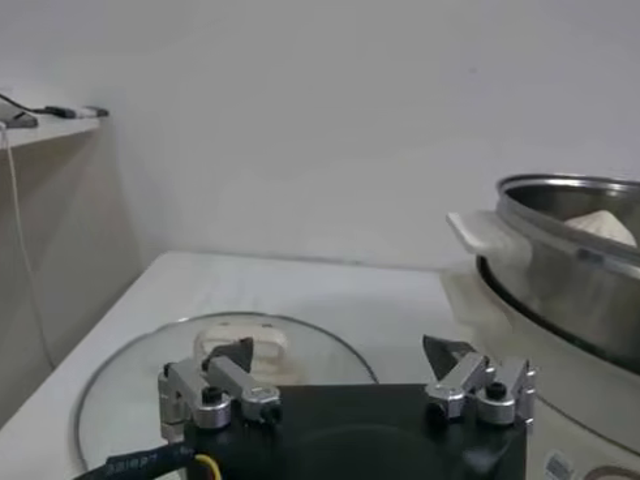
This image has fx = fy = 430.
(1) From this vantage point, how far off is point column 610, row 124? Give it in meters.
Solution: Somewhere near 0.653 meters.
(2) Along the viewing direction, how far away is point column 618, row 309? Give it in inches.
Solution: Close to 9.9 inches.
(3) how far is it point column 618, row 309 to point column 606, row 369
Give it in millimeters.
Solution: Roughly 39 millimeters.
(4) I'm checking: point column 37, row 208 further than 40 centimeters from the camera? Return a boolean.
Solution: True
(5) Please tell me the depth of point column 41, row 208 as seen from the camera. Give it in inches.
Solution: 28.1 inches or so.
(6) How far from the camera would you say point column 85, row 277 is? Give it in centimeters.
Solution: Around 75.6 centimeters.
